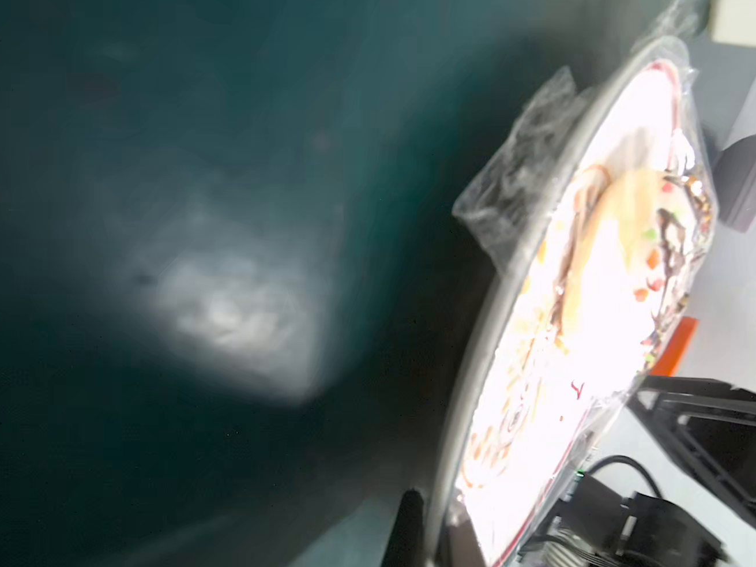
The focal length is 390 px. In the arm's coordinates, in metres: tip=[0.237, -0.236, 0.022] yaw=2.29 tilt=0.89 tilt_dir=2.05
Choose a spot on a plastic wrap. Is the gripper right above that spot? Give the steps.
Plastic wrap: pixel (591, 220)
Where the gripper would land: (387, 479)
Offset right in the image ≈ 0.075 m
Offset up in the image ≈ 0.046 m
Image right, in the arm's axes = (cos(yaw), sin(yaw)) = (cos(2.29), sin(2.29)) = (-0.659, 0.752)
Image up, in the arm's axes = (-sin(yaw), cos(yaw)) = (-0.752, -0.659)
Move = offset right × image right + offset up × image up = 0.075 × (-0.659, 0.752) + 0.046 × (-0.752, -0.659) = (-0.084, 0.026) m
New position = tip + move = (0.237, -0.236) + (-0.084, 0.026) = (0.153, -0.210) m
Distance to move = √((-0.084)² + 0.026²) = 0.088 m
Lined up (within 0.02 m)? 0.088 ≥ 0.02, so no
